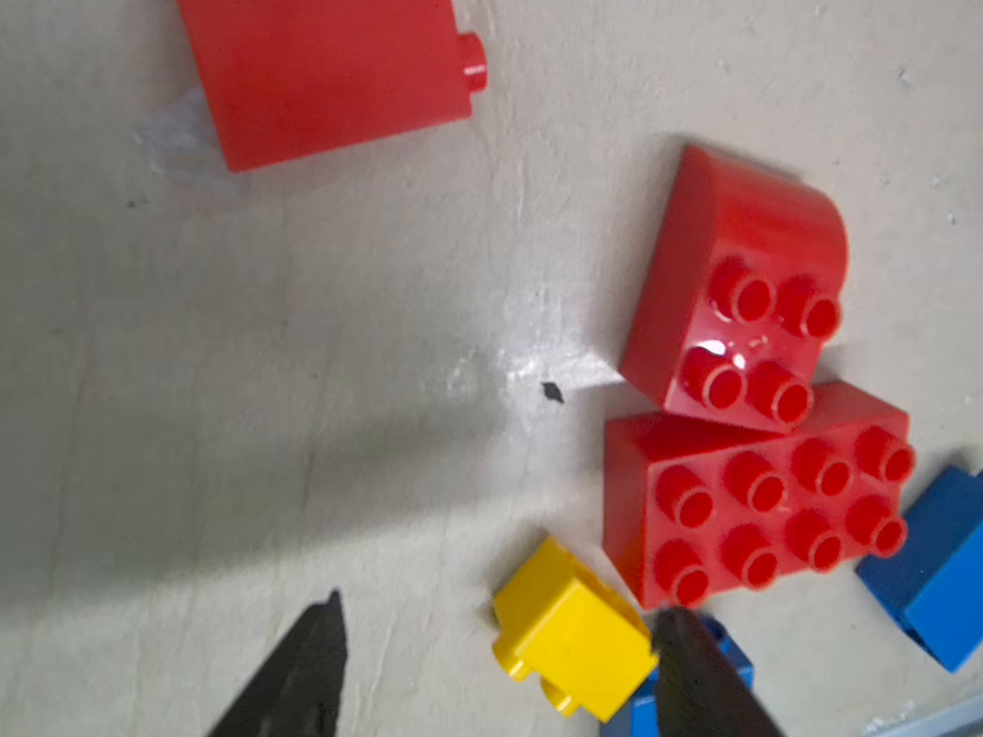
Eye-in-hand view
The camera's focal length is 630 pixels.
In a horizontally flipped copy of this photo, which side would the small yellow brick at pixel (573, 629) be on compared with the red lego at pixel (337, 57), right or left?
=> left
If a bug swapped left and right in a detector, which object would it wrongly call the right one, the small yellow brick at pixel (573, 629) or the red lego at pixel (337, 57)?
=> the red lego
